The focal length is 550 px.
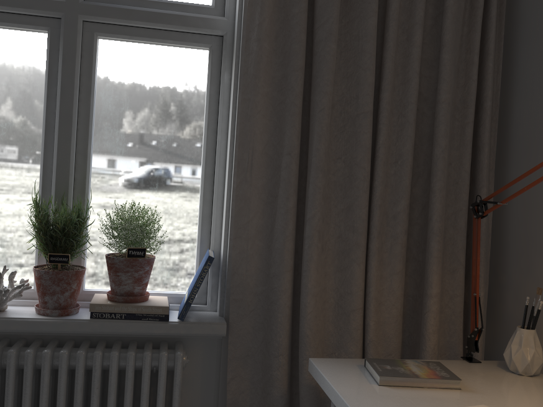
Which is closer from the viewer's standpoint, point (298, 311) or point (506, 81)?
point (298, 311)

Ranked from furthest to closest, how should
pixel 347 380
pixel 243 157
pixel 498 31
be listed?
pixel 498 31
pixel 243 157
pixel 347 380

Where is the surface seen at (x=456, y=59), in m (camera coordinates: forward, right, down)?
(1.79, 0.59, -0.46)

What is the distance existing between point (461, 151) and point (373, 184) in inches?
12.6

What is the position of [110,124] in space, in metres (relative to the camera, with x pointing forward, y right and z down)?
(1.82, -0.53, -0.26)

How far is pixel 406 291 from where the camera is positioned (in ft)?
5.98

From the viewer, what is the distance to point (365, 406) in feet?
3.98

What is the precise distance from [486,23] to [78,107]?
135cm

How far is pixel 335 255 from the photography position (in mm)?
1733

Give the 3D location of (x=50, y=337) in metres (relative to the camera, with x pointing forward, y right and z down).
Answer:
(1.69, -0.69, 0.41)

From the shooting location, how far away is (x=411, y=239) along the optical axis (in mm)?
1826

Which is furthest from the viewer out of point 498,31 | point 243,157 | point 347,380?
point 498,31

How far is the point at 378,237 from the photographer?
1724mm

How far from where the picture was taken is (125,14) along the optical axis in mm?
1771

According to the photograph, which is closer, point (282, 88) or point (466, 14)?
point (282, 88)

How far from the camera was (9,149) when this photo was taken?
1764 millimetres

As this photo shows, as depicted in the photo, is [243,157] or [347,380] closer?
[347,380]

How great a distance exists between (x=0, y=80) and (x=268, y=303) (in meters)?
1.11

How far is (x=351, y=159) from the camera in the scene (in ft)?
5.64

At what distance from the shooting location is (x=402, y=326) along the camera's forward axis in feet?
5.79

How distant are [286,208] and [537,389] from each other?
82cm

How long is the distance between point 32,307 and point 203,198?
0.65 metres

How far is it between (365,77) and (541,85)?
53cm
